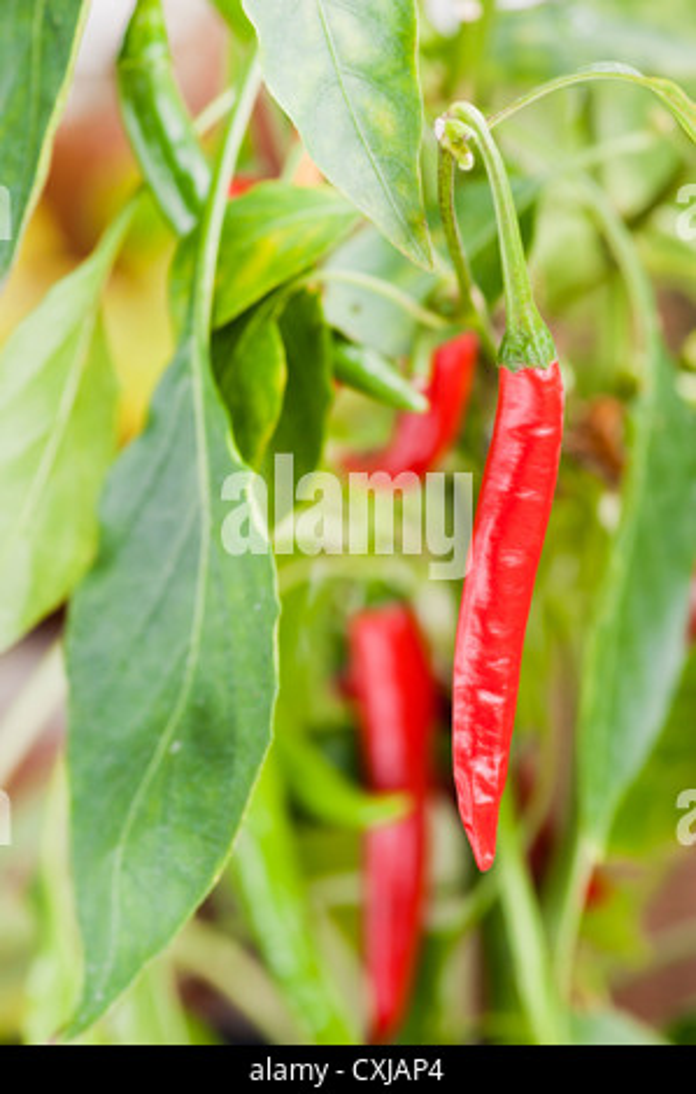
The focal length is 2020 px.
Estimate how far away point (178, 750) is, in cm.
32.8
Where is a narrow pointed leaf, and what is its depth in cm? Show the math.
Location: (306, 385)
Edges: (296, 480), (308, 292)
Size in the image = sqrt((308 - 296)**2 + (480 - 292)**2) = 188 px
Physical size ~ 3.2 cm
Depth = focal length * physical size / size in the image = 2020 * 3.2 / 188 = 34.4 cm
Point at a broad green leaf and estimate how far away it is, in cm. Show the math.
Location: (166, 685)
Edges: (82, 1027), (201, 343)
Size in the image = sqrt((201 - 82)**2 + (1027 - 343)**2) = 694 px
Physical size ~ 11.3 cm
Depth = focal length * physical size / size in the image = 2020 * 11.3 / 694 = 32.9 cm
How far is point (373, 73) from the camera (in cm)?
28.8
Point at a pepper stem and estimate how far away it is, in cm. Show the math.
Location: (515, 273)
Edges: (464, 103), (538, 366)
Size in the image = sqrt((538 - 464)**2 + (366 - 103)**2) = 273 px
Physical size ~ 3.8 cm
Depth = focal length * physical size / size in the image = 2020 * 3.8 / 273 = 28.1 cm
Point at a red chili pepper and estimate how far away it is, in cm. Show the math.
Location: (501, 515)
Edges: (480, 117), (487, 864)
Size in the image = sqrt((487 - 480)**2 + (864 - 117)**2) = 747 px
Physical size ~ 10.8 cm
Depth = focal length * physical size / size in the image = 2020 * 10.8 / 747 = 29.2 cm
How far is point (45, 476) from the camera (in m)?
0.372
